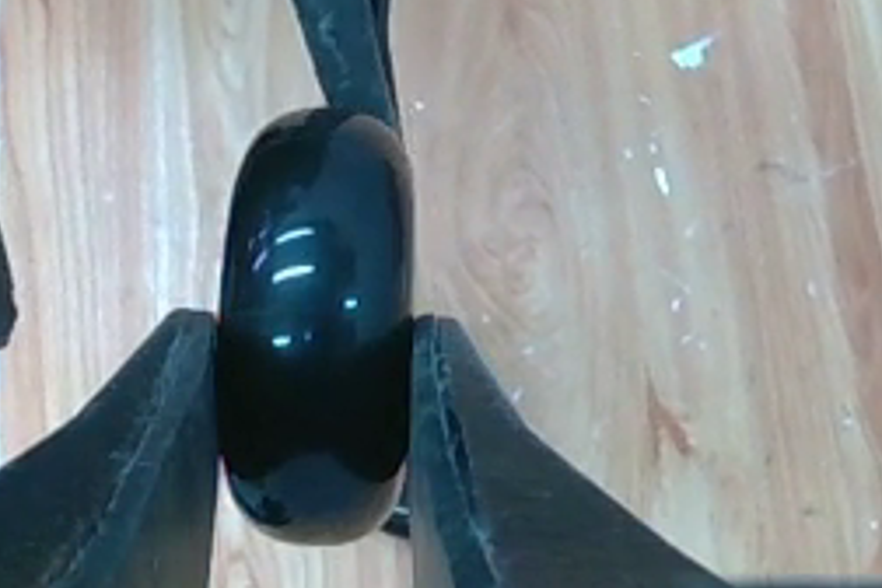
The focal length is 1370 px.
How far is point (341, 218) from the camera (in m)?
0.140
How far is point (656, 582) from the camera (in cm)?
7.9
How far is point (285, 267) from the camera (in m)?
0.137
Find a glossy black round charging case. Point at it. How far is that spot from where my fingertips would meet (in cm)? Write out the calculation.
Where the fingertips would meet: pixel (315, 352), depth ~ 14.9 cm
Glossy black round charging case: pixel (323, 285), depth ~ 13.6 cm
Ahead = object depth - fingertip depth = 13.6 - 14.9 = -1.3 cm
Right of the fingertips ~ 0.1 cm
Down from the fingertips ~ -0.8 cm
Distance = sqrt(ahead**2 + right**2 + down**2) = sqrt((-1.3)**2 + 0.1**2 + (-0.8)**2) = 1.5 cm
